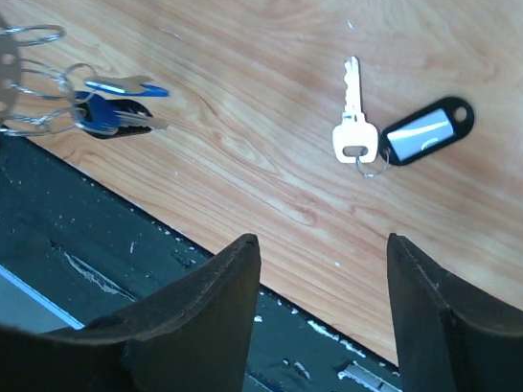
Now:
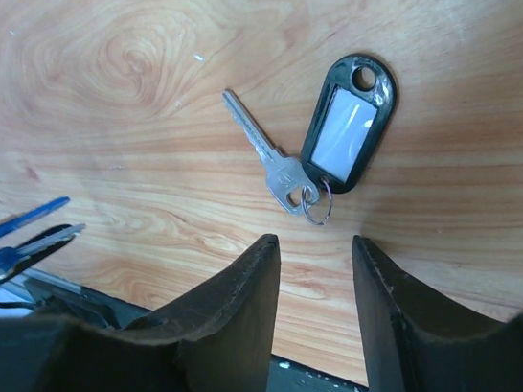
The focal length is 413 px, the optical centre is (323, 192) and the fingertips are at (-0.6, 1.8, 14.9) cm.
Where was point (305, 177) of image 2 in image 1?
[374, 143]
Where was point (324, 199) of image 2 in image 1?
[375, 164]
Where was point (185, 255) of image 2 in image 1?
[185, 139]
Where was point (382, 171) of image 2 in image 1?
[426, 166]
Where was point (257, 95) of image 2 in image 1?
[376, 75]
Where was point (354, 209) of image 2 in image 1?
[388, 178]
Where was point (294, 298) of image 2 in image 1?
[280, 215]
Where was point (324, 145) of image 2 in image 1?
[402, 132]
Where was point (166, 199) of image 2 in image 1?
[209, 88]
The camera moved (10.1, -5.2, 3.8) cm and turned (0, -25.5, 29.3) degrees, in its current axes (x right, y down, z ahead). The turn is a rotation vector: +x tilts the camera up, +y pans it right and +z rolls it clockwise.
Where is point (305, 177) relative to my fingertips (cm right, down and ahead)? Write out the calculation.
In image 1: (374, 143)
Lens distortion: small
Without the rotation = (374, 143) rotated by (0, 25.5, -29.3) degrees = (538, 63)
Parallax in x = 538 - 305 = 233 px
Pixels from centre = 538 - 323 = 215 px
Depth = (focal length × move right - pixels from centre × move ahead) / parallax = (413 × 10.1 - 215 × 3.8) / 233 = (4171.3 - 817) / 233 = 3354.3 / 233 = 14.4 cm
Right of the camera = (x - centre x) × depth / focal length = (305 - 323) × 14.4 / 413 = -0.6 cm
Down from the camera = (y - centre y) × depth / focal length = (177 - 192) × 14.4 / 413 = -0.5 cm
From the fingertips = (right, down, depth) - fingertips = (-0.6, -0.5, 14.4) - (-0.6, 1.8, 14.9) = (0.0, -2.3, -0.5) cm
Between the fingers? no
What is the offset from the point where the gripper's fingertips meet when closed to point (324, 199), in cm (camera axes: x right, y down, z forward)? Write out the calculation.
In image 1: (375, 164)
Lens distortion: small
Without the rotation = (375, 164) rotated by (0, 25.5, -29.3) degrees = (552, 82)
Parallax in x = 552 - 324 = 228 px
Pixels from centre = 552 - 323 = 229 px
Depth = (focal length × move right - pixels from centre × move ahead) / parallax = (413 × 10.1 - 229 × 3.8) / 228 = (4171.3 - 870.2) / 228 = 3301.1 / 228 = 14.5 cm
Right of the camera = (x - centre x) × depth / focal length = (324 - 323) × 14.5 / 413 = 0.0 cm
Down from the camera = (y - centre y) × depth / focal length = (199 - 192) × 14.5 / 413 = 0.2 cm
From the fingertips = (right, down, depth) - fingertips = (0.0, 0.2, 14.5) - (-0.6, 1.8, 14.9) = (0.6, -1.6, -0.4) cm
Between the fingers? maybe
